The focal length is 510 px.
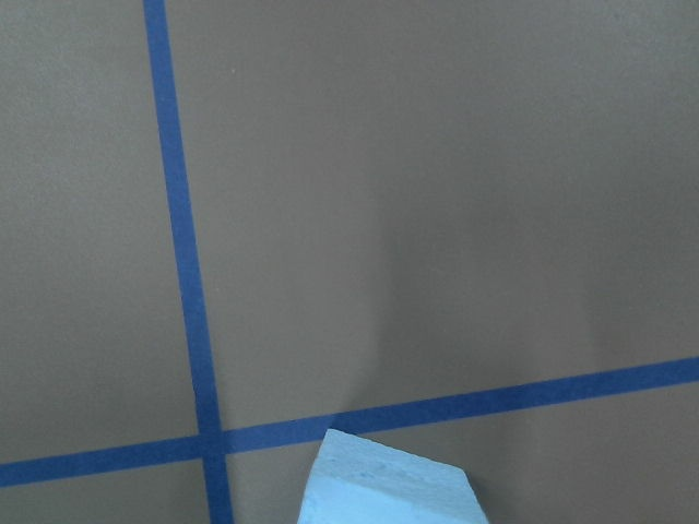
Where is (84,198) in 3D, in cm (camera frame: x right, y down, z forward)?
(-12.1, -3.0, 23.1)

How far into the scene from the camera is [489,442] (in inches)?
8.40

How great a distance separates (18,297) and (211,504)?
12.8 cm

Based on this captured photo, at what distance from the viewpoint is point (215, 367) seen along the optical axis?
8.74 inches

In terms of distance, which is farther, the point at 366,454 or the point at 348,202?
the point at 348,202

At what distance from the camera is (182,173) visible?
0.753 ft

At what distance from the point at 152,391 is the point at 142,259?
59 millimetres

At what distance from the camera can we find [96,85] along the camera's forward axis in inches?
9.25

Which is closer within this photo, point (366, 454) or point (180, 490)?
point (366, 454)

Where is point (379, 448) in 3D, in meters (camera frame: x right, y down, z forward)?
(0.012, 0.075, 0.207)

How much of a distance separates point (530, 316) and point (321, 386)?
0.309 ft

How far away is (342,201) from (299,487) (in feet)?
0.409

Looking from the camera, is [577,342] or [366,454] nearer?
[366,454]

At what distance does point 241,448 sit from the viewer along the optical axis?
0.718ft

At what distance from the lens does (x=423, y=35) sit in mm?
228

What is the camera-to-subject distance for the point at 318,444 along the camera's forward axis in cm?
21.7

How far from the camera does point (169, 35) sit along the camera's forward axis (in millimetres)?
235

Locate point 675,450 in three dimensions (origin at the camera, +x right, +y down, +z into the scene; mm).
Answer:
(135, 77, 209)

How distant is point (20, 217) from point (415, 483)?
8.17 inches

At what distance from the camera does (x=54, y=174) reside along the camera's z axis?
23.3 cm

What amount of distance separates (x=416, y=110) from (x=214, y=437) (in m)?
0.168
